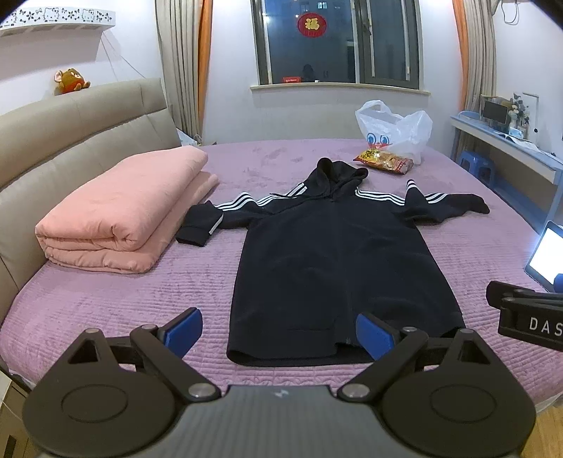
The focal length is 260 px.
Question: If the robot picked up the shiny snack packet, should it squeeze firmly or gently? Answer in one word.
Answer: gently

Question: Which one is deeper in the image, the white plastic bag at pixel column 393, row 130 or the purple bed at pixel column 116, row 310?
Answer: white plastic bag

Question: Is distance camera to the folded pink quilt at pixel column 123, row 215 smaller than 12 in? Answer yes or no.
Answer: no

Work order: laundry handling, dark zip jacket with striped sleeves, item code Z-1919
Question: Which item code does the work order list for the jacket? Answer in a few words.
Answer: Z-1919

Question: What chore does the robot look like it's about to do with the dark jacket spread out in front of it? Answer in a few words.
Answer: folding the jacket

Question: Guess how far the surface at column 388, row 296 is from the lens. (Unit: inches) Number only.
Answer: 19.4

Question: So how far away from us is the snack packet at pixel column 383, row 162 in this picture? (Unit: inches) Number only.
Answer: 43.1

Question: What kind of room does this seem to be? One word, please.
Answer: bedroom

